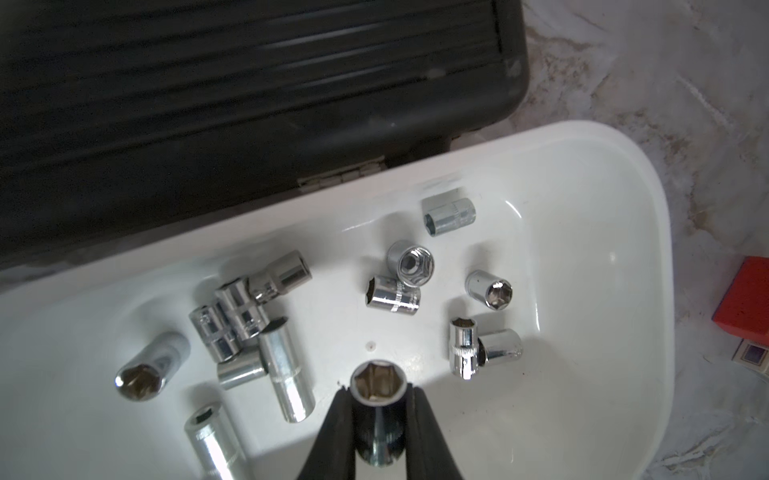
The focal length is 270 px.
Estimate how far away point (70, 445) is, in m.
0.107
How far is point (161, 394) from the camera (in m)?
0.129
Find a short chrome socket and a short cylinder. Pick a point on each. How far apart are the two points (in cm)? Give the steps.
Short chrome socket: at (409, 259), depth ≈ 13.2 cm
Short cylinder: at (452, 215), depth ≈ 13.9 cm
Gap in the image plane ≈ 3.1 cm
Depth gap = 13.9 − 13.2 = 0.7 cm
Total distance = √(gap in the image plane² + depth gap²) = √(3.1² + 0.7²) = 3.2 cm
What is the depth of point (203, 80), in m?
0.068
